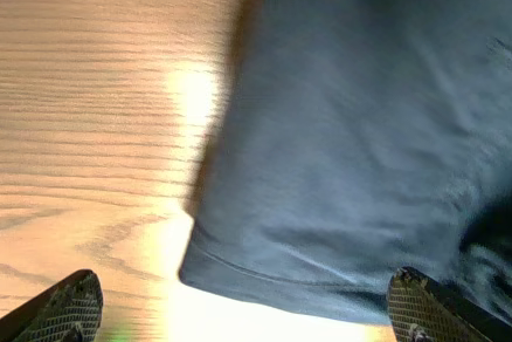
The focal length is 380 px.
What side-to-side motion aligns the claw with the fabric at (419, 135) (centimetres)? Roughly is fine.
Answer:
Right 9 centimetres.
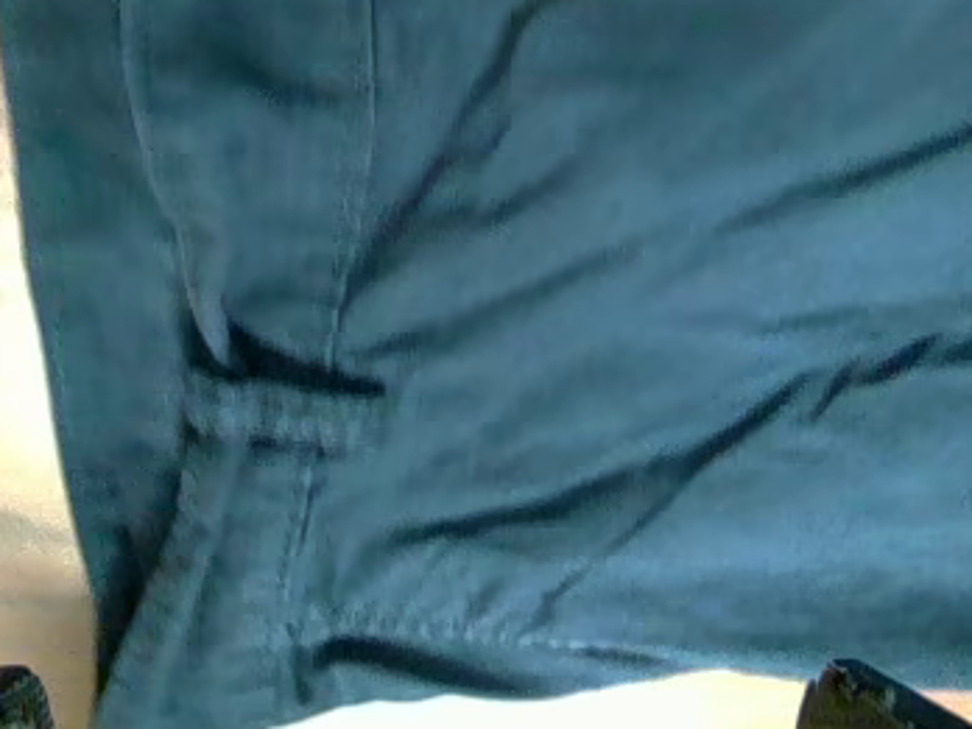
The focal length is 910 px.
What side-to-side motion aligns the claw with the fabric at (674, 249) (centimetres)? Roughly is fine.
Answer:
Right 5 centimetres.
